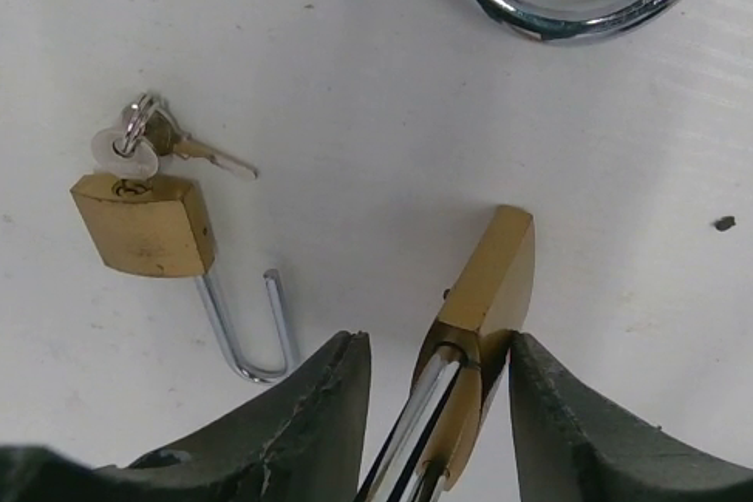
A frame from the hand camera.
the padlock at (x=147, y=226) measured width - 0.030m
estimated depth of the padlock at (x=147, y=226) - 0.153m
